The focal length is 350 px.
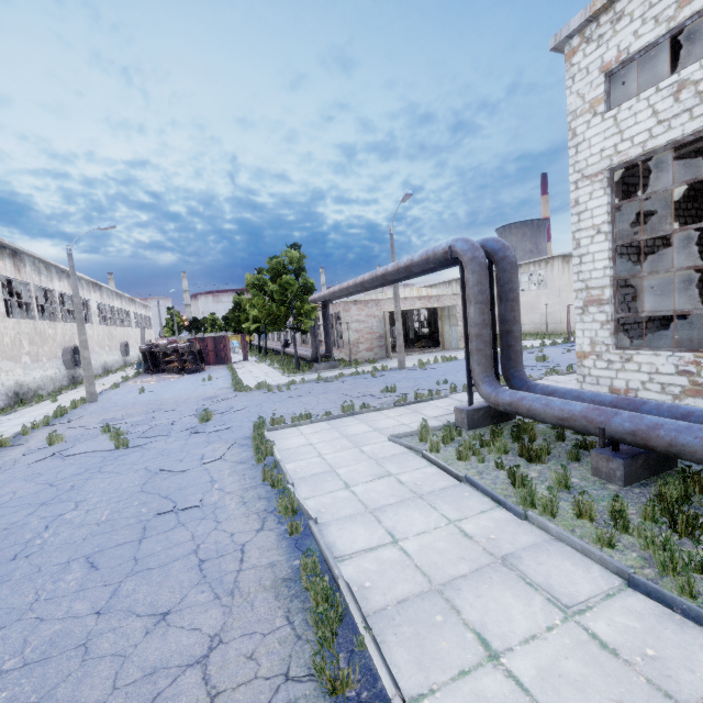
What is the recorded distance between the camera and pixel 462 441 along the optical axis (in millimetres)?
8484

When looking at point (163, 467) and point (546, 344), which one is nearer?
point (163, 467)

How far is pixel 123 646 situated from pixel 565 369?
1908 cm

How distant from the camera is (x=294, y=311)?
26.6m

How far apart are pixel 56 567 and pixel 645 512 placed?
29.0ft

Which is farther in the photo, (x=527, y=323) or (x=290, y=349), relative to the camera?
(x=527, y=323)

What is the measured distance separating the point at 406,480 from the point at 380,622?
341 cm

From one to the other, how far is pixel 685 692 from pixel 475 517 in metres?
2.85

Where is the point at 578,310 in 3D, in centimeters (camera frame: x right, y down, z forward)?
(718, -130, 1113)

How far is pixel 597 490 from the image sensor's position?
613 centimetres

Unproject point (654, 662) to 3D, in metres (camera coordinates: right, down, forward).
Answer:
(2.73, 2.81, 3.17)

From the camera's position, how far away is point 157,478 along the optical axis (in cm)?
843

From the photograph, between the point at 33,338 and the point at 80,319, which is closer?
the point at 80,319

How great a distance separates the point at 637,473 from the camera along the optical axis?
6242 millimetres

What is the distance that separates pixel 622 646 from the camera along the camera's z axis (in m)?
3.35

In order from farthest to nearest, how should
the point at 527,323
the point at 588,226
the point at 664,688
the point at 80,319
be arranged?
1. the point at 527,323
2. the point at 80,319
3. the point at 588,226
4. the point at 664,688

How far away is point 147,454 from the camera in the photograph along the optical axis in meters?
10.3

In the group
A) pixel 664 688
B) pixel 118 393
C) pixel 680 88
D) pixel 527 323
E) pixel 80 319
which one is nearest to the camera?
pixel 664 688

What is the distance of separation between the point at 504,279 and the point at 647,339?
690 centimetres

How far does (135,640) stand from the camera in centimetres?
391

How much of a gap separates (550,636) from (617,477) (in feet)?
12.7

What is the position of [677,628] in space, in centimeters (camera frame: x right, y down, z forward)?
(322, 274, 348)

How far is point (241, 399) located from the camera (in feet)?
57.2
